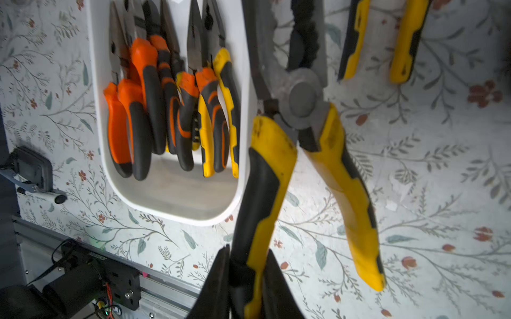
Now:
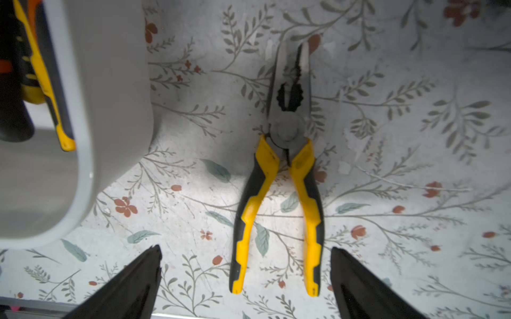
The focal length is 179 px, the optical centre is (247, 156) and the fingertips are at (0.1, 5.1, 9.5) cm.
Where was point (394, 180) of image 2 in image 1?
[440, 221]
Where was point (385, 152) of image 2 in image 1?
[428, 196]
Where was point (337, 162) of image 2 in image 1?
[385, 201]
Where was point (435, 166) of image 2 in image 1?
[482, 213]
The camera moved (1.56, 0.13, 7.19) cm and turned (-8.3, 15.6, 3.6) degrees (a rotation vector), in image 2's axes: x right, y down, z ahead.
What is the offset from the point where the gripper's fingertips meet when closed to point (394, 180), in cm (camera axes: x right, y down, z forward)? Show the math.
Match in image 1: (440, 221)
Lens distortion: small
With the camera's turn undone = (440, 221) rotated by (8.3, -15.6, -3.6) degrees = (355, 175)
Parallax in x = 355 - 394 = -39 px
Pixels from centre = 355 - 247 = 108 px
Depth = (focal length * move right - pixels from centre * move ahead) / parallax = (179 * 1.56 - 108 * 7.19) / (-39) = (279.24 - 776.52) / (-39) = -497.28 / (-39) = 12.8 cm
Right of the camera = (x - centre x) * depth / focal length = (394 - 247) * 12.8 / 179 = 10.5 cm
Down from the camera = (y - centre y) * depth / focal length = (180 - 156) * 12.8 / 179 = 1.7 cm
From the fingertips = (right, down, depth) - fingertips = (10.5, 1.7, 12.8) - (0.1, 5.1, 9.5) = (10.4, -3.4, 3.3) cm
If I closed now, would that point be between the fingertips? no
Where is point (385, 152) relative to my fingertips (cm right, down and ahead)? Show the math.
Match in image 1: (428, 196)
Lens distortion: small
With the camera's turn undone = (428, 196) rotated by (8.3, -15.6, -3.6) degrees = (348, 157)
Parallax in x = 348 - 385 = -37 px
Pixels from centre = 348 - 247 = 101 px
Depth = (focal length * move right - pixels from centre * move ahead) / parallax = (179 * 1.56 - 101 * 7.19) / (-37) = (279.24 - 726.19) / (-37) = -446.95 / (-37) = 12.1 cm
Right of the camera = (x - centre x) * depth / focal length = (385 - 247) * 12.1 / 179 = 9.3 cm
Down from the camera = (y - centre y) * depth / focal length = (152 - 156) * 12.1 / 179 = -0.3 cm
From the fingertips = (right, down, depth) - fingertips = (9.3, -0.3, 12.1) - (0.1, 5.1, 9.5) = (9.2, -5.4, 2.6) cm
If I closed now, would that point be between the fingertips? no
